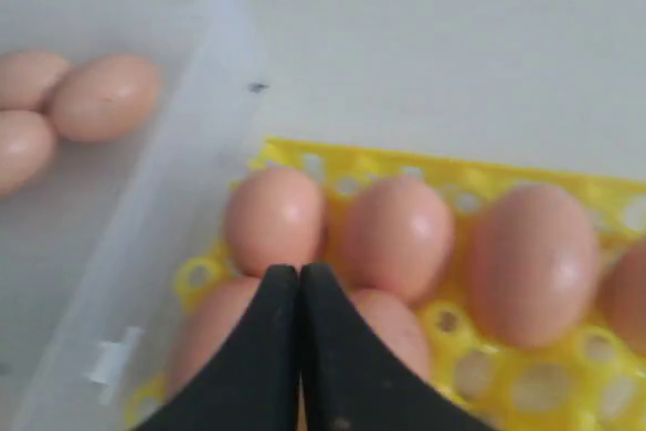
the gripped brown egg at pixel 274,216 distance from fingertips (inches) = 3.2
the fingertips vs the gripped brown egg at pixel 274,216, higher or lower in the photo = lower
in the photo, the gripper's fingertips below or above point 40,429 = above
